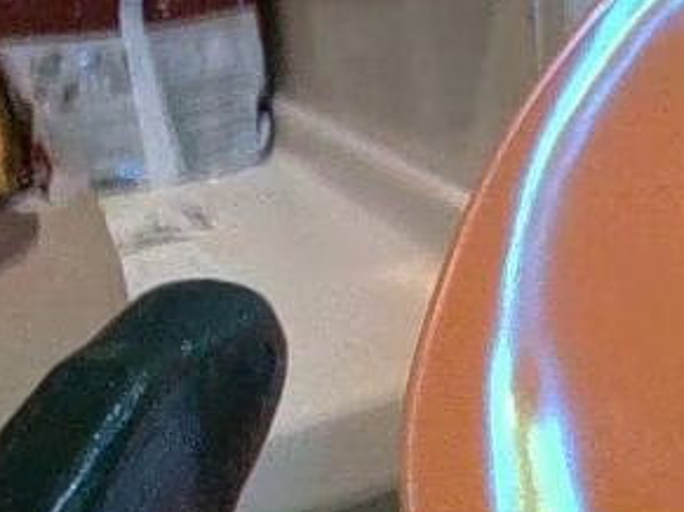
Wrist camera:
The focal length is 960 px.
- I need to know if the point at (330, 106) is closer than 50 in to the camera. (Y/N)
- Y
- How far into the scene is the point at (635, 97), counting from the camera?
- 18.2 cm
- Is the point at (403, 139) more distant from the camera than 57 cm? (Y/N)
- N
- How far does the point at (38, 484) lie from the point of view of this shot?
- 6.8 cm
